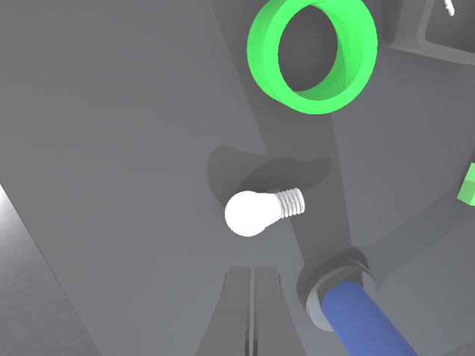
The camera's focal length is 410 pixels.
Relative to the camera, the roll of tape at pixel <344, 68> sits at a depth of 14.3 inches.
The left/right gap between the gripper fingers and the roll of tape measures 3.0 inches right.
The gripper's remaining advance to be level with the bulb is 9.1 inches.
For the fingertips to be even with the spot at pixel <387, 129>, the arm must advance 12.6 inches.
The TCP must translate sideways to align with the spot at pixel <387, 129>, by 5.3 inches right.
The off-center distance of the spot at pixel <96, 62> from the gripper centerline is 5.0 inches left.
